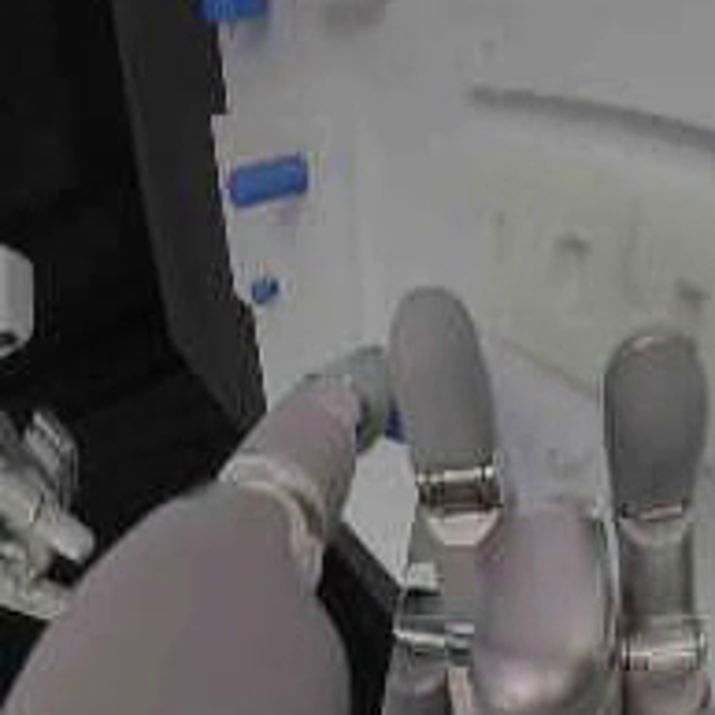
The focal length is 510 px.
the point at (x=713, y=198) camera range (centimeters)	10
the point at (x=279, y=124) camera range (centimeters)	24
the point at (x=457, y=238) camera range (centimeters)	17
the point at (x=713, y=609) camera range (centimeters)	11
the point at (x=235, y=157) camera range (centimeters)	28
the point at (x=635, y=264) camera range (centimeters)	12
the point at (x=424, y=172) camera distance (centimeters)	17
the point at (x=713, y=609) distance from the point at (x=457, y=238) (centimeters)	12
